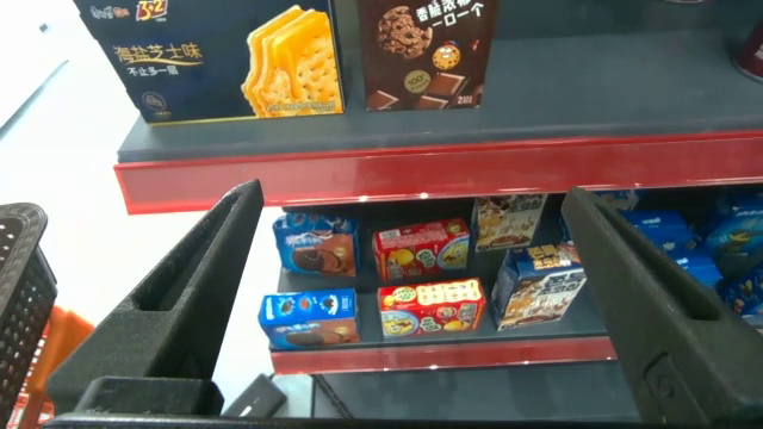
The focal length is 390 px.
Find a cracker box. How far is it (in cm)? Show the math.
Position in the image: (227, 60)
Edges: (111, 61), (337, 61)
Apparent span = 337 - 111 = 226 px
Physical span ≈ 14.6 cm
Distance = focal length * physical span / apparent span = 390 * 14.6 / 226 = 25.2 cm
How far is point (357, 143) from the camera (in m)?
0.27
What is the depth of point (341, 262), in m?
0.62
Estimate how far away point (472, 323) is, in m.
0.55
